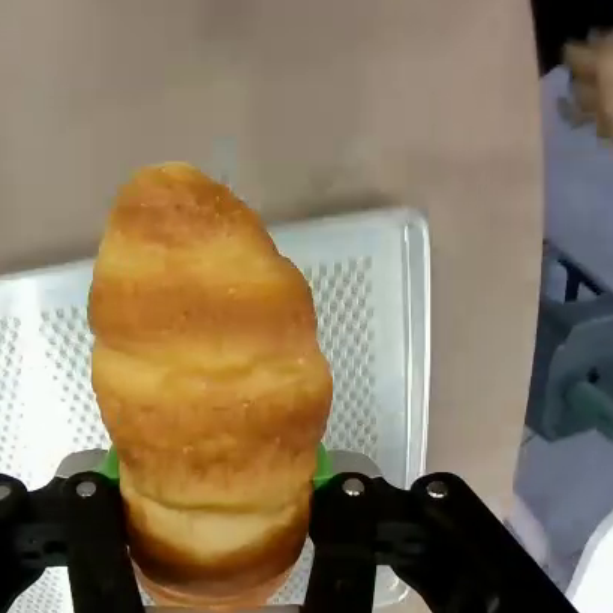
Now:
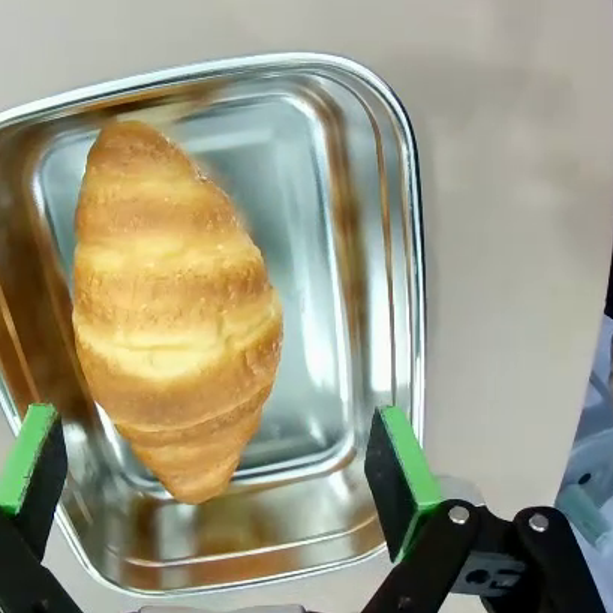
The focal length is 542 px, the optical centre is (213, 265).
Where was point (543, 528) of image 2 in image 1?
on the gripper
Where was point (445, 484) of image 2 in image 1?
on the gripper
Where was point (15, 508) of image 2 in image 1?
on the gripper
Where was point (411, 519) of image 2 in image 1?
on the gripper
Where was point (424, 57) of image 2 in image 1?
out of view
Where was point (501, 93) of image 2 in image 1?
out of view
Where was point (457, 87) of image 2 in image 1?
out of view
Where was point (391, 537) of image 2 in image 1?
on the gripper
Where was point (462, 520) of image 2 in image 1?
on the gripper
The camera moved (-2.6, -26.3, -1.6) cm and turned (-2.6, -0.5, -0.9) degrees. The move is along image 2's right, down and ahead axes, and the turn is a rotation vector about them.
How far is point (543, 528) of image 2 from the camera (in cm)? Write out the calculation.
Match in image 1: it moves with the camera, so can't triangulate
Estimated depth ≈ 7.8 cm
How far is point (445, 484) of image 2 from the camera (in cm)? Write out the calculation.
Match in image 1: it moves with the camera, so can't triangulate
Estimated depth ≈ 9.6 cm
